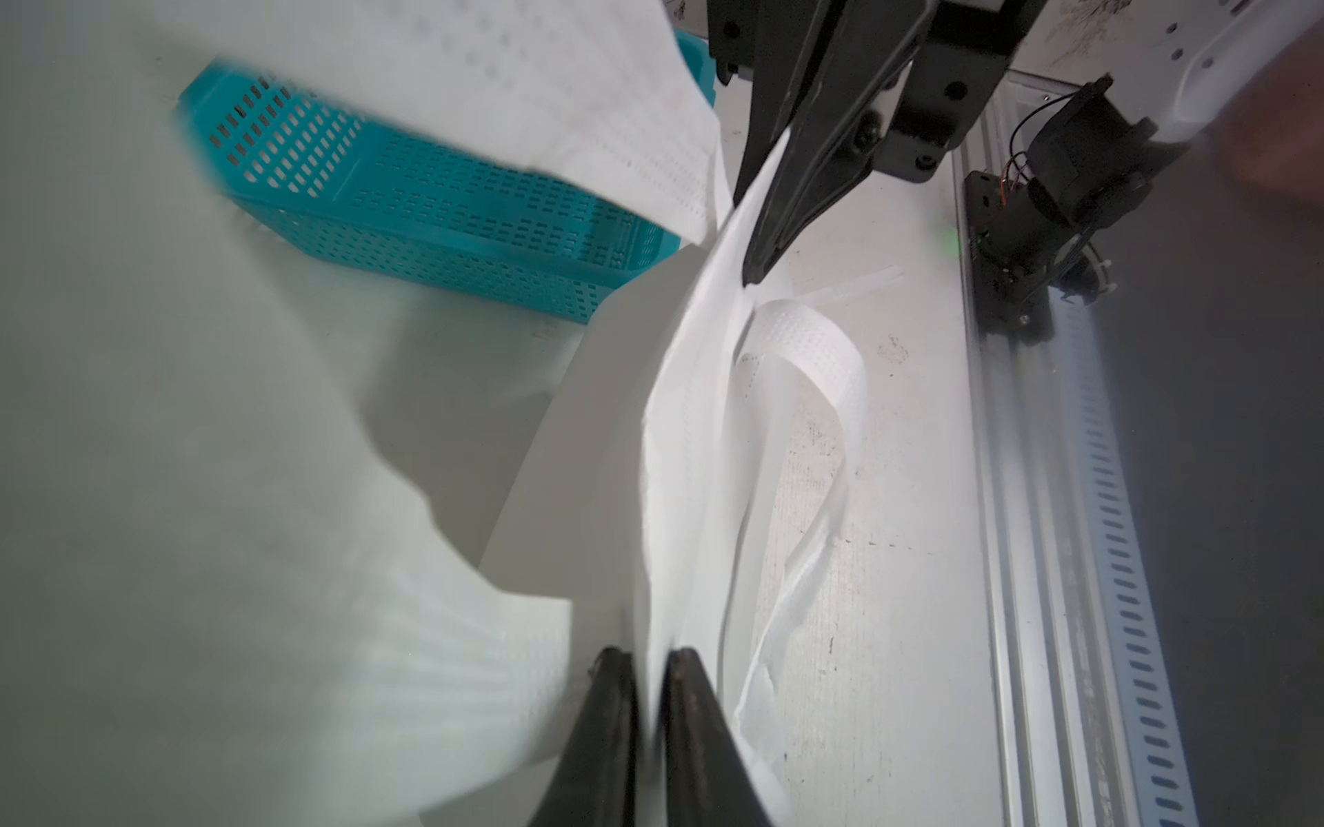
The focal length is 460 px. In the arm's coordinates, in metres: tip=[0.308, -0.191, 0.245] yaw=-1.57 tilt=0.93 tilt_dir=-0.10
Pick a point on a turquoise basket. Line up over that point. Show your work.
Turquoise basket: pixel (352, 219)
Going straight down, the gripper lands at: (654, 670)
Gap right in the image ≈ -0.174 m
Gap up in the image ≈ 0.232 m
Image right, in the arm's axes = (cos(yaw), sin(yaw)) = (cos(-1.57), sin(-1.57)) = (0.001, -1.000)
Image up, in the arm's axes = (-sin(yaw), cos(yaw)) = (1.000, 0.001)
Move = gap right * image right + gap up * image up = -0.174 * (0.001, -1.000) + 0.232 * (1.000, 0.001) = (0.232, 0.174) m
Goal = tip + move = (0.308, -0.191) + (0.232, 0.174) = (0.540, -0.017) m
Distance to move = sqrt(0.232^2 + 0.174^2) = 0.290 m
Already lined up (within 0.02 m)? 0.290 >= 0.02, so no
